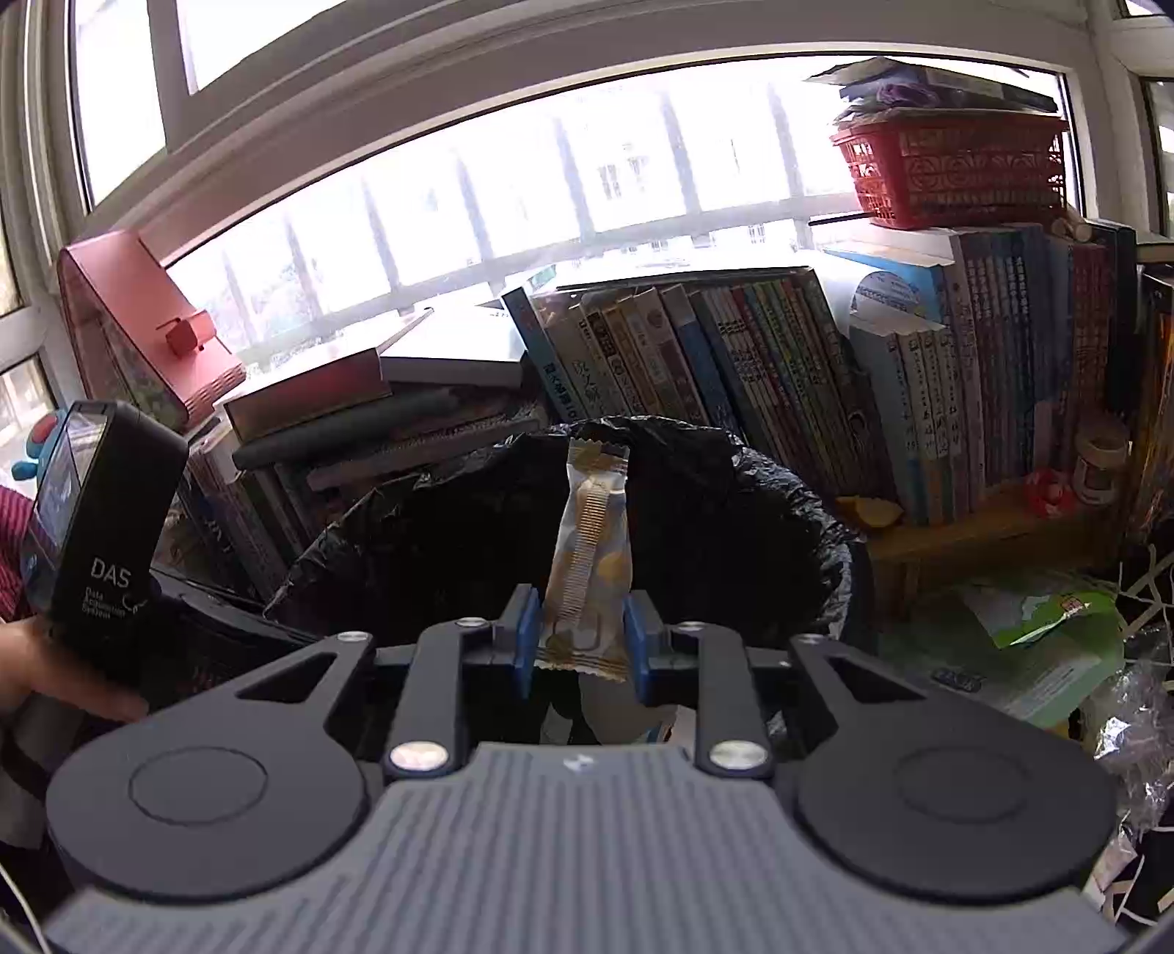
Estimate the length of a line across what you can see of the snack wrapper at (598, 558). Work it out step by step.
Real span ≈ 1.9 cm
Edges: (555, 553), (632, 563)
Apparent span = √((632 - 555)² + (563 - 553)²) = 78 px
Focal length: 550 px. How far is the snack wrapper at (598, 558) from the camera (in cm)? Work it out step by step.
Depth = focal length · real span / apparent span = 550 · 1.9 / 78 = 13.4 cm
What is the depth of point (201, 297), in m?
0.607
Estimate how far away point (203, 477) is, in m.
0.378
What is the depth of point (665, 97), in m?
0.479
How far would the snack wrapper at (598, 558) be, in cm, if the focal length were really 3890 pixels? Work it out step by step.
Depth = focal length · real span / apparent span = 3890 · 1.9 / 78 = 94.8 cm
